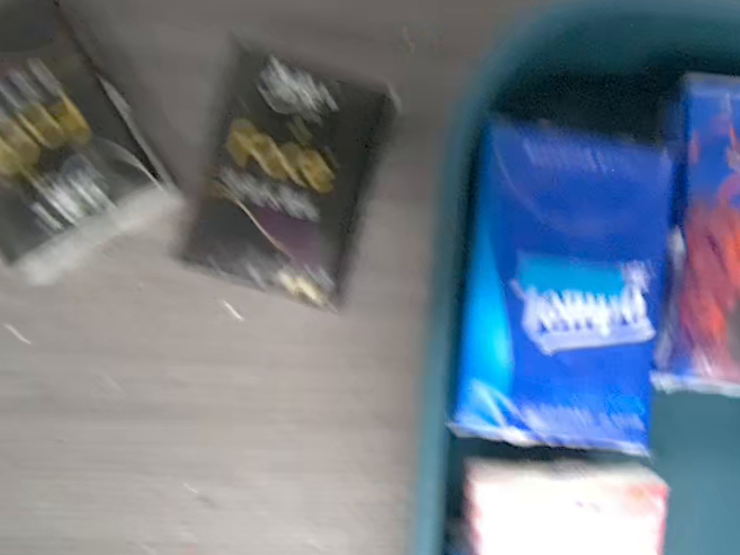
Which is more close to camera, the spot at pixel (206, 364) or the spot at pixel (541, 142)?

The spot at pixel (541, 142).

distance the spot at pixel (541, 142) and the spot at pixel (117, 0)
I need it in millimetres.

140 millimetres.

From the camera, how far is the spot at pixel (123, 43), in millimetres?

243 millimetres.

i need the depth for the spot at pixel (225, 11)
I need it in millimetres.

243 millimetres.

How far does the camera sit from the spot at pixel (289, 23), in millimetres?

243 millimetres.

Camera distance of the spot at pixel (241, 496), in millimetres?

242 millimetres.

How far off is the spot at pixel (289, 23) from the spot at pixel (123, 43), in millimetres?

49 millimetres.

